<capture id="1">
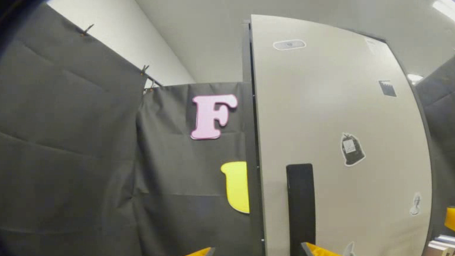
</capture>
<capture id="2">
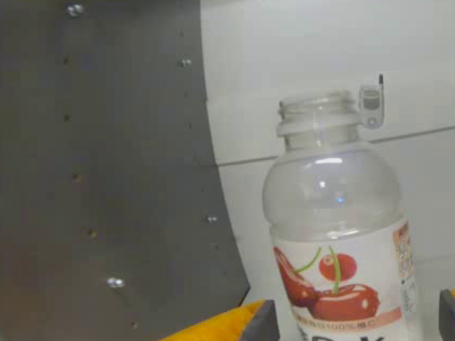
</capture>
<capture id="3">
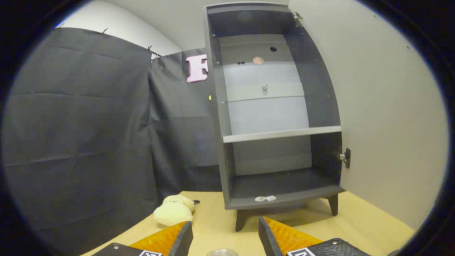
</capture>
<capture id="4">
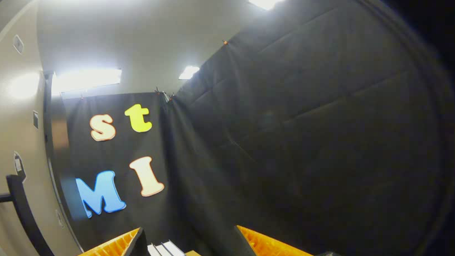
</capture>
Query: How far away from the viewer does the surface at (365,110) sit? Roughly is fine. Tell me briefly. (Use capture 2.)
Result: It's about 36 cm away.
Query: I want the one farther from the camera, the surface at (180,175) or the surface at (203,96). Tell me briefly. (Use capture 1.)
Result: I think the surface at (203,96).
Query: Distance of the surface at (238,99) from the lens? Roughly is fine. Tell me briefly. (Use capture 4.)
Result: That's 92 cm.
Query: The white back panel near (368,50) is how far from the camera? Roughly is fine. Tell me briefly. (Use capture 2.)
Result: Close to 35 cm.
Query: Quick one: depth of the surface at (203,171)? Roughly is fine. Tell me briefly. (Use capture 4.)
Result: The camera is 102 cm from the surface at (203,171).
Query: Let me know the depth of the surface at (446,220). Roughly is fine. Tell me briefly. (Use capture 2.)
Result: Close to 35 cm.
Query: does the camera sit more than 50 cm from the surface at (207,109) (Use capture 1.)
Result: Yes
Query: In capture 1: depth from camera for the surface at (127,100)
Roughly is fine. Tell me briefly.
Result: Around 116 cm.
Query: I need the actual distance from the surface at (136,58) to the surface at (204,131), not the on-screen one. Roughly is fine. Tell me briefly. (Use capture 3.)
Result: That's roughly 107 cm.
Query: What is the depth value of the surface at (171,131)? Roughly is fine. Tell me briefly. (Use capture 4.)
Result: The camera is 126 cm from the surface at (171,131).
